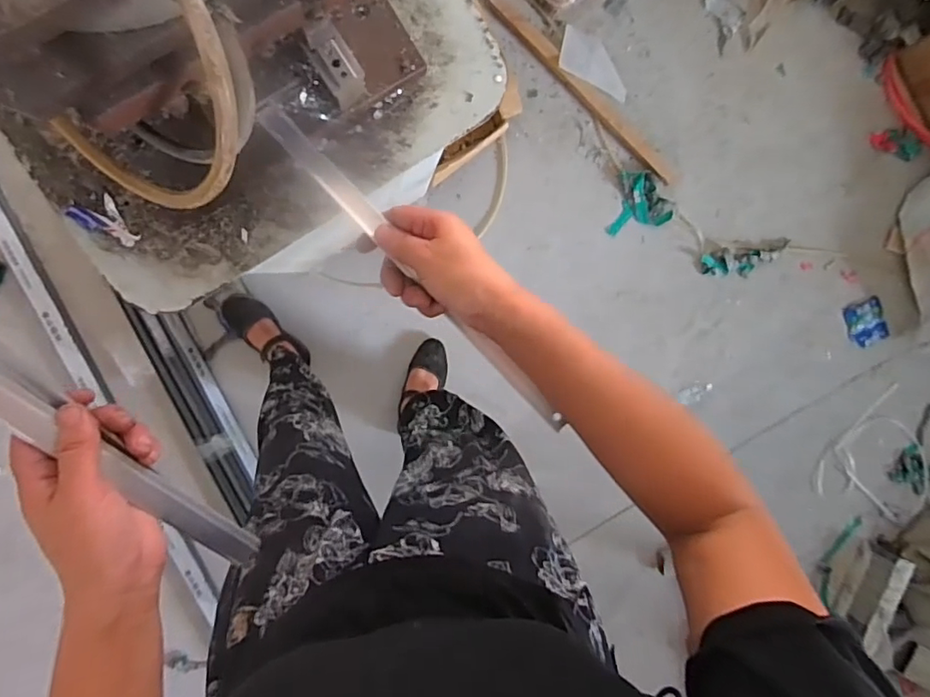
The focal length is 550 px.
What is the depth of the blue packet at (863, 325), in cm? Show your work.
Opposite edges: (857, 301), (872, 345)
Physical span ≈ 12.9 cm
Span in pixels = √((872 − 857)² + (345 − 301)²) = 46 px
Distance = focal length × physical span ÷ span in pixels = 550 × 12.9 ÷ 46 = 154.2 cm
